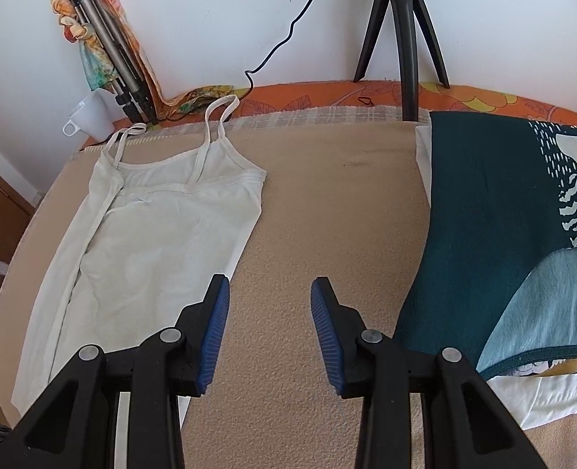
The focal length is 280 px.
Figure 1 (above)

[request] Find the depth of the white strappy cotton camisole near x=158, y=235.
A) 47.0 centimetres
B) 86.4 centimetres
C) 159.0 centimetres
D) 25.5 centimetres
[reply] D
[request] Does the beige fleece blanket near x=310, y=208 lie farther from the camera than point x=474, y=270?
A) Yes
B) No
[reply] A
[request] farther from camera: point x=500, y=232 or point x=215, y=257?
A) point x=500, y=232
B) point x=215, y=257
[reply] B
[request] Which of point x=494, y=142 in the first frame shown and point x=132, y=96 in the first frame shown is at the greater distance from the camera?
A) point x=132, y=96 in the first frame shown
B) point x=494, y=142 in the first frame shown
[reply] A
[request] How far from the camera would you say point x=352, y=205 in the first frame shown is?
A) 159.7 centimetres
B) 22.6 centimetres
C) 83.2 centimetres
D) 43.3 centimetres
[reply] B
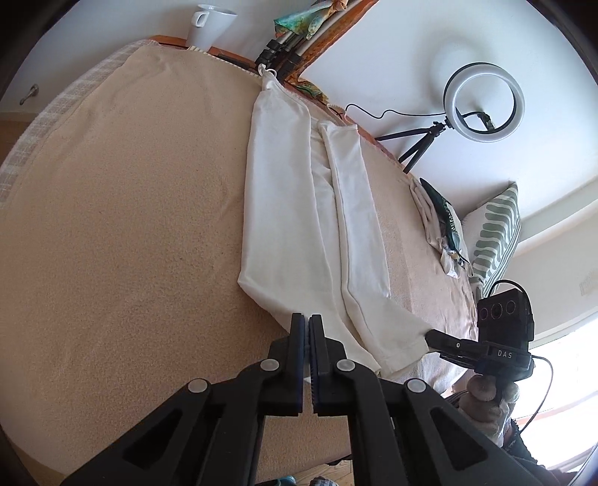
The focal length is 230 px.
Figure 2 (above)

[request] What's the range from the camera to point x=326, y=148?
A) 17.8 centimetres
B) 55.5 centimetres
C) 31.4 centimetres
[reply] C
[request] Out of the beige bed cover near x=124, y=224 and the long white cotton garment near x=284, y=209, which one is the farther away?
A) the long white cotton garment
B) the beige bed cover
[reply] A
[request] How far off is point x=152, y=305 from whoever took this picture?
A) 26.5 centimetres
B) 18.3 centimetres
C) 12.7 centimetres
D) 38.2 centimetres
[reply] C
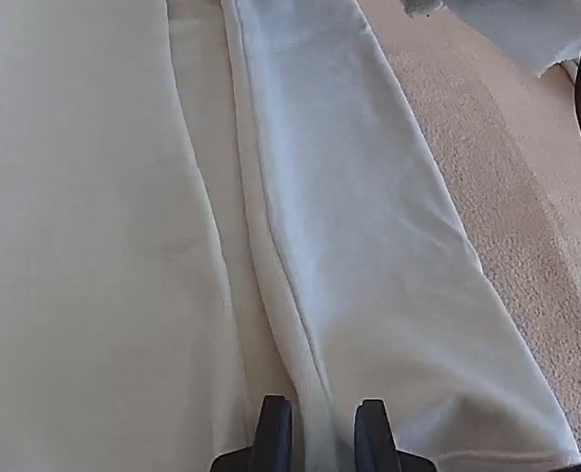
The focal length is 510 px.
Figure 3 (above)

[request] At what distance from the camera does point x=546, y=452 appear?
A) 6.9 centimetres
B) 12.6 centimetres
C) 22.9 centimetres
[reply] B
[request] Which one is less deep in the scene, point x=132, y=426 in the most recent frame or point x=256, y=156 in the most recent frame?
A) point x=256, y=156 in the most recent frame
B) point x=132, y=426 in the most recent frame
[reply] B
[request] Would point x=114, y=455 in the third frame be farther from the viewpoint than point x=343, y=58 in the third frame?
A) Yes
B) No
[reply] B
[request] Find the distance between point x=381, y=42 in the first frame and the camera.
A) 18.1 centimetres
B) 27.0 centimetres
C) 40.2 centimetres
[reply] B
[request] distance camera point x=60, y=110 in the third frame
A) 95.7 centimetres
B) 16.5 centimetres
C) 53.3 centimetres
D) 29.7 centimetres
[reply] B
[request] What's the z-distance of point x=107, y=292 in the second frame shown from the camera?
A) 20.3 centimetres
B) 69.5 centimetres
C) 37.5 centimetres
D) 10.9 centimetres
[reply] D
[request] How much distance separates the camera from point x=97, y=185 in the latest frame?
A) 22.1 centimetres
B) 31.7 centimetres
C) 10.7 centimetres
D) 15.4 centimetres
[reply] D
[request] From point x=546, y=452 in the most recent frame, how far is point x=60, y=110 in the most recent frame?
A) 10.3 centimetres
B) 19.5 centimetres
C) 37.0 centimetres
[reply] B
